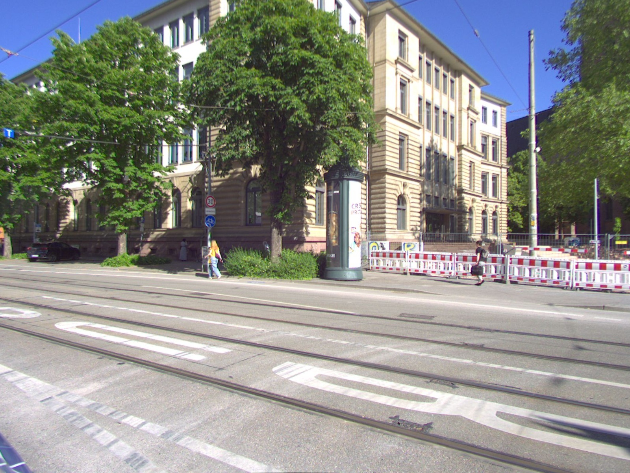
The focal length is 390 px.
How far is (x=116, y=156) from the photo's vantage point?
2213cm

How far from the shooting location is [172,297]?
10.8 meters

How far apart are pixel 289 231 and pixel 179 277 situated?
24.9ft

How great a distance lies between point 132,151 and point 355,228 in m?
18.9

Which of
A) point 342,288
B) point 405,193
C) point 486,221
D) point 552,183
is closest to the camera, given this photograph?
point 342,288

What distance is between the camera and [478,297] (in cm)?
1228

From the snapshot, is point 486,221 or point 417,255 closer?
point 417,255

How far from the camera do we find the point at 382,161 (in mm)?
30494

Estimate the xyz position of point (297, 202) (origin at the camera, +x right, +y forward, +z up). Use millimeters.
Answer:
(-797, 17576, 1471)

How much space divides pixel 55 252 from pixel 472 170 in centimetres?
4101

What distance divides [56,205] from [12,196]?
9.41 meters

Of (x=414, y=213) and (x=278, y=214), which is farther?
(x=414, y=213)

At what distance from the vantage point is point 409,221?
32977 mm

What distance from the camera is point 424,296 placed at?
1243 cm

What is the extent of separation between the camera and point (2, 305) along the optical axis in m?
9.10

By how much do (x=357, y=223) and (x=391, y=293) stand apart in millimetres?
3957

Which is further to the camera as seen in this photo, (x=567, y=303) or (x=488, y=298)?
(x=488, y=298)

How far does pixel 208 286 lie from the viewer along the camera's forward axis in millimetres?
13872

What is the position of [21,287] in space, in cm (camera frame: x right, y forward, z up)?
(-992, 1283, -169)

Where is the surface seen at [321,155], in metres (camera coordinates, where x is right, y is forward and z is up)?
(0.24, 14.89, 3.00)

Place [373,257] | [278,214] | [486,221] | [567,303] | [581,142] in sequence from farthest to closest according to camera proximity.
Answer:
[486,221]
[581,142]
[373,257]
[278,214]
[567,303]

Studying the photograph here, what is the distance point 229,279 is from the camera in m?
17.6

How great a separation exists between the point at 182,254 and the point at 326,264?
1525 cm
